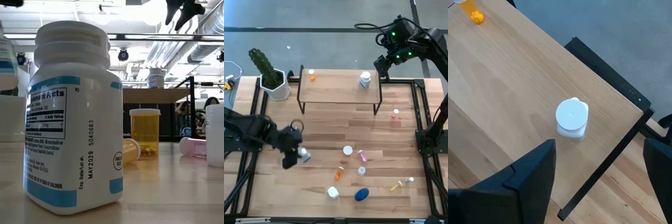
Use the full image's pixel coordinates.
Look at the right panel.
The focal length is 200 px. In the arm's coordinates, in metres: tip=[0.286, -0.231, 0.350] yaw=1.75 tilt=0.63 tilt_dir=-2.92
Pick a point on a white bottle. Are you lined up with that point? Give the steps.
White bottle: at (571, 118)
Spot straight below the gripper: (595, 160)
Gap right in the picture ≈ -0.029 m
Gap up in the picture ≈ 0.046 m
Picture right, in the arm's axes = (cos(yaw), sin(yaw)) = (cos(1.75), sin(1.75)) = (-0.178, 0.984)
Picture up, in the arm's axes = (-sin(yaw), cos(yaw)) = (-0.984, -0.178)
Move = gap right · picture right + gap up · picture up = -0.029 · (-0.178, 0.984) + 0.046 · (-0.984, -0.178) = (-0.040, -0.037) m
Target = tip + move = (0.286, -0.231) + (-0.040, -0.037) = (0.246, -0.268) m
Distance to move = √((-0.040)² + (-0.037)²) = 0.054 m
Lined up (within 0.02 m)? 0.054 ≥ 0.02, so no
